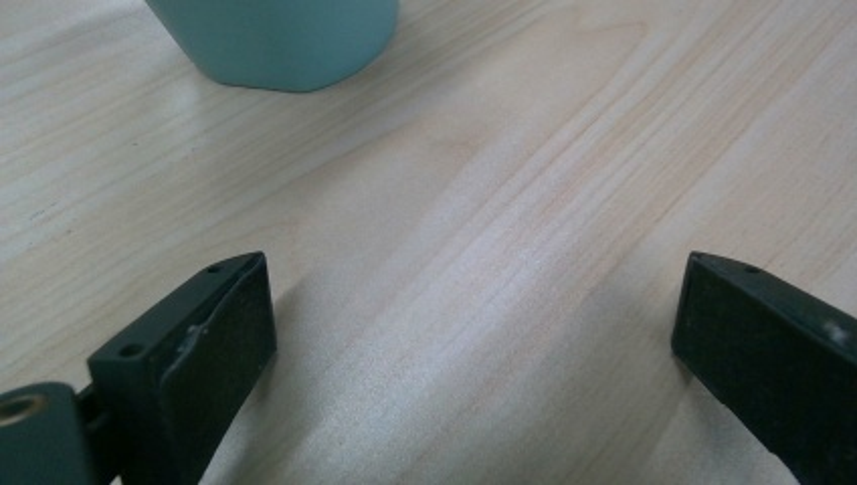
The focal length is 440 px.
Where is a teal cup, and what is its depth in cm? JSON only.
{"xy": [269, 45], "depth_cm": 11.9}
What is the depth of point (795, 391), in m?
0.06
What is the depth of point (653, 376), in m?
0.10
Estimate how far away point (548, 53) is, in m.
0.14
